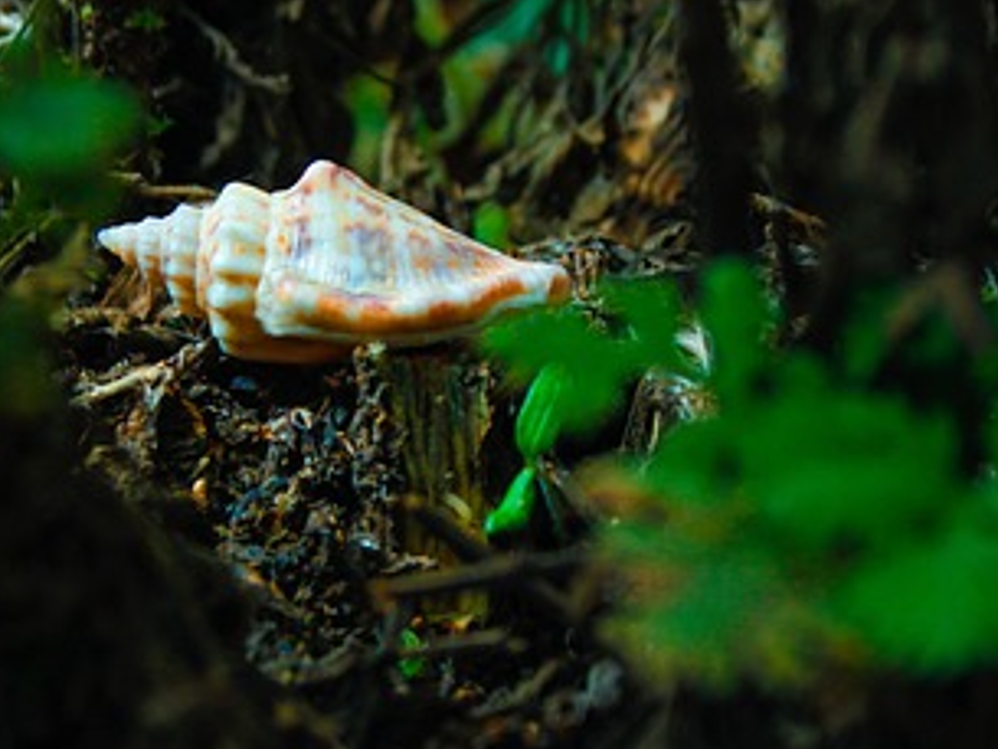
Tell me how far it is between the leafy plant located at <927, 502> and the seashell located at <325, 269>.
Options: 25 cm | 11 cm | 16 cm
16 cm
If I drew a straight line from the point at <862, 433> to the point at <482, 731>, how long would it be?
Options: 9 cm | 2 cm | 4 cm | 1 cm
9 cm
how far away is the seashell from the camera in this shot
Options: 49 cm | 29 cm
49 cm
